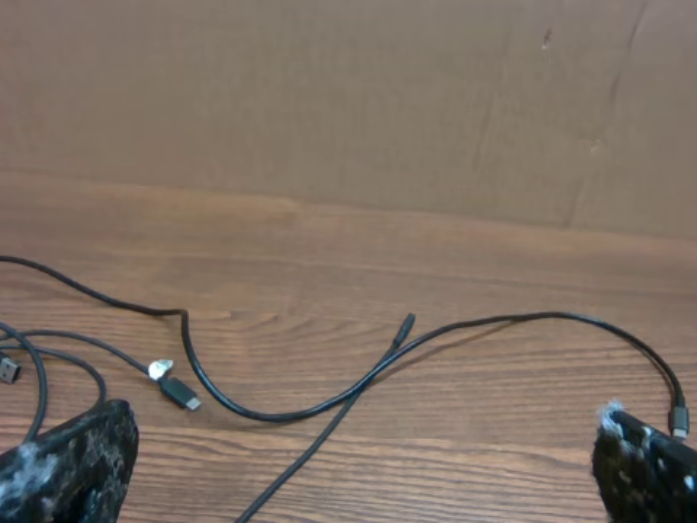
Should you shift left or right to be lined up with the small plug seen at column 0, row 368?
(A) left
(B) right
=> A
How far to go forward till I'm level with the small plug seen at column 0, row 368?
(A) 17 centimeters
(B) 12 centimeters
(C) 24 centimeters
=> A
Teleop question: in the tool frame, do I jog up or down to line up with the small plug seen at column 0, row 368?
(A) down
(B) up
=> A
